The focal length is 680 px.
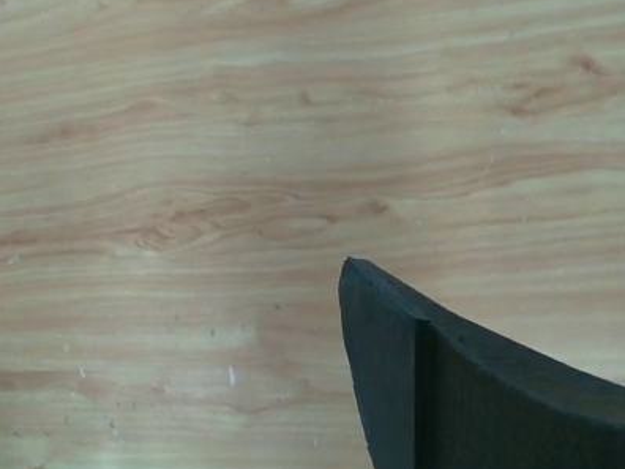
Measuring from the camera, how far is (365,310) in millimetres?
134

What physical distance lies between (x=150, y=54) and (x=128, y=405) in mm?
241

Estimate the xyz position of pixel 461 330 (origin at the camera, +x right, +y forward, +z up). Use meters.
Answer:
(0.021, 0.107, -0.014)

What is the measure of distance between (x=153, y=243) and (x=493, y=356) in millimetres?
377

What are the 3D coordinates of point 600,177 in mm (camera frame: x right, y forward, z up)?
(156, 410, 33)

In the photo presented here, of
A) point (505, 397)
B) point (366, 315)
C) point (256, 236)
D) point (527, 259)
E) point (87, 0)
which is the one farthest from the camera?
point (87, 0)

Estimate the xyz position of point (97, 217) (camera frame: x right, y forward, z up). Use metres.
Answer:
(-0.150, 0.458, 0.012)

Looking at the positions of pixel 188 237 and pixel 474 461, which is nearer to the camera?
pixel 474 461

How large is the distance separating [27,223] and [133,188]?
0.286 feet

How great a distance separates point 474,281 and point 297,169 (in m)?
0.12

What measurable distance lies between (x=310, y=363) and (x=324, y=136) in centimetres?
14.1

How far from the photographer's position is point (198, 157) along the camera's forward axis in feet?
1.47

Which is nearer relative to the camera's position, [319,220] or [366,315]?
[366,315]

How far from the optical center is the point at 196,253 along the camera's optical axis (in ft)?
1.46

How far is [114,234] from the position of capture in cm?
45.5

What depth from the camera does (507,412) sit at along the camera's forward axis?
80 millimetres

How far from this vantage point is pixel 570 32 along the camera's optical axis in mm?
418

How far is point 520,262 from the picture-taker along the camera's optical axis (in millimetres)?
413

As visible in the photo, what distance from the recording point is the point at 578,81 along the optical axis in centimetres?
41.5

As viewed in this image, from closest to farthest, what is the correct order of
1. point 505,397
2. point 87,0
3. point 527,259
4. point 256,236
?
point 505,397, point 527,259, point 256,236, point 87,0

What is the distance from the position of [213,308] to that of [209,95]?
0.467 ft

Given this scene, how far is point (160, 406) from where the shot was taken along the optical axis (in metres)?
0.44

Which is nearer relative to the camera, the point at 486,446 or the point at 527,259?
the point at 486,446
